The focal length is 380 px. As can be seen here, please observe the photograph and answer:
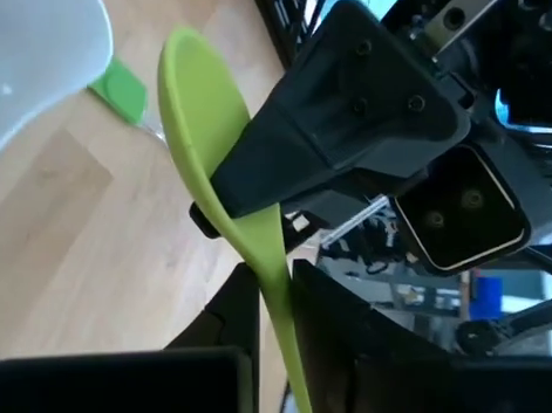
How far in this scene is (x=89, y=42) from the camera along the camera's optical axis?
13.7 cm

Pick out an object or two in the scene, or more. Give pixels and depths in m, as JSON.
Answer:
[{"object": "bowl", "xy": [8, 70], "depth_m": 0.149}]

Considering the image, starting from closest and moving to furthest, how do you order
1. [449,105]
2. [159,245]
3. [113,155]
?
[449,105] → [113,155] → [159,245]

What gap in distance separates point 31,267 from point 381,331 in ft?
0.637

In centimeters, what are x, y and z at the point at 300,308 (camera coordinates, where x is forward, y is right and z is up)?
(9.0, 0.6, -2.4)

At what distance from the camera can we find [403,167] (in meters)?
0.121

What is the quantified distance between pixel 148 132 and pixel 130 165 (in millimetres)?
30

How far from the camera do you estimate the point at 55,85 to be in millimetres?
137

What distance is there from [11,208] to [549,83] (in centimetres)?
23.1

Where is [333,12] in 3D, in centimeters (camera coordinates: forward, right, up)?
(11.3, 1.6, 5.7)

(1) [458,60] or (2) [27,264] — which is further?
(2) [27,264]

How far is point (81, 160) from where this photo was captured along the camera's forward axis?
218 mm

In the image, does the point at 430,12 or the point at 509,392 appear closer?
the point at 509,392

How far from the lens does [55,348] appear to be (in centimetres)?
20.4

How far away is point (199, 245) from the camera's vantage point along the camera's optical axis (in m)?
0.324

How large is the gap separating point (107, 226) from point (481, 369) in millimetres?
237

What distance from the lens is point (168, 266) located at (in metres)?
0.288

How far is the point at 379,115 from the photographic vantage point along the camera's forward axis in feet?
0.362
